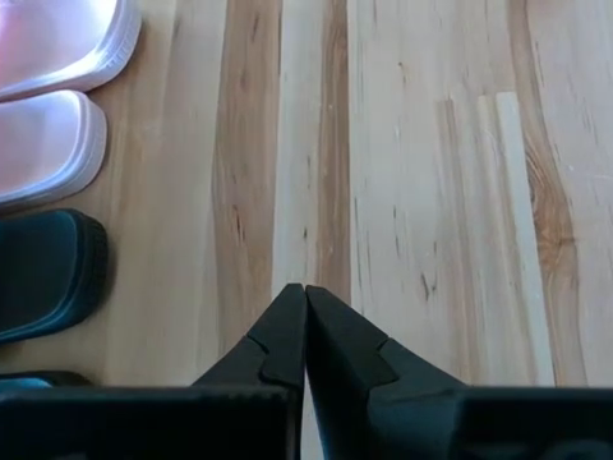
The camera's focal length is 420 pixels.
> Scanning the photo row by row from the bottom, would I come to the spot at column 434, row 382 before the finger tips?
Yes.
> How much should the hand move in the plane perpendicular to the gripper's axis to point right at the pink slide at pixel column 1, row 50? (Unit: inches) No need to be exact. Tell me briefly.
I'd say 9 inches to the left and 3 inches up.
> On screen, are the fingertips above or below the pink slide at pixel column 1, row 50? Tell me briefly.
The fingertips appear below the pink slide at pixel column 1, row 50 in the image.
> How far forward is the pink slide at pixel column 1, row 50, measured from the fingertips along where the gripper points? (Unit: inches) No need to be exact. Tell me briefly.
About 11 inches, forward only.
